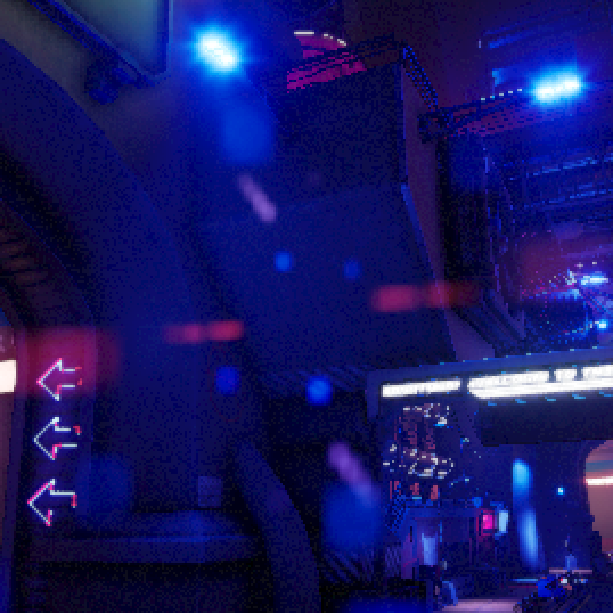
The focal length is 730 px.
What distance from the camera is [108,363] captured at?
16914mm

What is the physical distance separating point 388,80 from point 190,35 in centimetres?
540

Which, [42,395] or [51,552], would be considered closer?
[51,552]

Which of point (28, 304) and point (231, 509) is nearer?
point (231, 509)

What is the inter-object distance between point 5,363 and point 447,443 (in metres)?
49.6

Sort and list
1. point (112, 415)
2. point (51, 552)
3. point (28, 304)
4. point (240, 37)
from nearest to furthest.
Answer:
point (51, 552), point (112, 415), point (28, 304), point (240, 37)

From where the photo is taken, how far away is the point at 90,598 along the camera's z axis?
49.4ft

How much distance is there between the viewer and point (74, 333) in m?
17.4

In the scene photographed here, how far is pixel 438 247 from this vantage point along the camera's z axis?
1597 centimetres

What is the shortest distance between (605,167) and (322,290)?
17912mm

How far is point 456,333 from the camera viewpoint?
1644 cm

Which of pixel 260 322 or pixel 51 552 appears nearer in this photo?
pixel 51 552

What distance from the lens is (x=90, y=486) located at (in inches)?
628

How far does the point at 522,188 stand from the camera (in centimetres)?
3079

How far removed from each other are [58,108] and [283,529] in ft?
31.8

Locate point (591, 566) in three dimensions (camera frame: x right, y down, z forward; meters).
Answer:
(22.36, 20.45, 57.32)

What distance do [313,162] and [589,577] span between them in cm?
4635

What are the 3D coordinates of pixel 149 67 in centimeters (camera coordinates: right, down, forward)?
(-315, -478, 1461)

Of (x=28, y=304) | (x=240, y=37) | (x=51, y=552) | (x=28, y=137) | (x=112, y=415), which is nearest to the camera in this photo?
(x=28, y=137)

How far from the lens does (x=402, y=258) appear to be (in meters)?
15.3

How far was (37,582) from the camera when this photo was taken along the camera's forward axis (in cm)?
1617

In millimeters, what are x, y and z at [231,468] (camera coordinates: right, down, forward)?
(-1718, 3678, 16476)

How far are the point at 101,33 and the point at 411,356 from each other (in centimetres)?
921
